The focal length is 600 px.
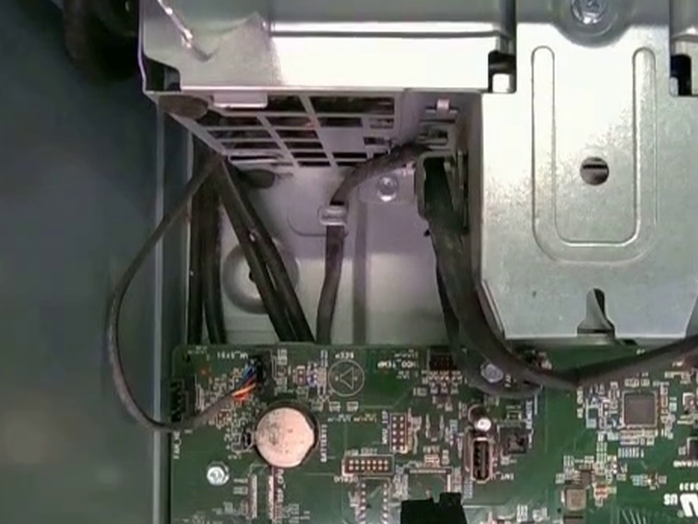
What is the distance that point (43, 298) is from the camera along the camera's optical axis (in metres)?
0.141

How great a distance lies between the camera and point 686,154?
12.3 centimetres

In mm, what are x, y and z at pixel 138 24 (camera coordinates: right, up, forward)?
(-49, 55, 144)

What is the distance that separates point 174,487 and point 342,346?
75mm

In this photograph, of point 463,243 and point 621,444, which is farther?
point 621,444

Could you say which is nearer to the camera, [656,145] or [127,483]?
[656,145]

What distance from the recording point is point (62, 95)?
0.491 feet

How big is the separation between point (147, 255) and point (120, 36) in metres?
0.063

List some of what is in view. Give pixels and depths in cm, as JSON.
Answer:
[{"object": "metal drive cage", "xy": [582, 181], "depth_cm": 12.4}, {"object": "coin battery", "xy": [284, 438], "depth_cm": 20.1}]

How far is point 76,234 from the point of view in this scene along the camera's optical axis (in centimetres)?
15.5

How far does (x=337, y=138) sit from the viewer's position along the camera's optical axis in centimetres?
17.5

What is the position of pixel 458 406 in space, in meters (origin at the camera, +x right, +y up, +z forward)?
(0.038, -0.050, 0.204)

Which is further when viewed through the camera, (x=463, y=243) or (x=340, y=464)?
(x=340, y=464)

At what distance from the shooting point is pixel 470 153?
13.8 cm

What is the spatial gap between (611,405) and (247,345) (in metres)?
0.128

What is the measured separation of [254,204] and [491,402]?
113 millimetres

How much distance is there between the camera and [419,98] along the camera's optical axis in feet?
0.442

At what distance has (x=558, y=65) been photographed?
4.94 inches
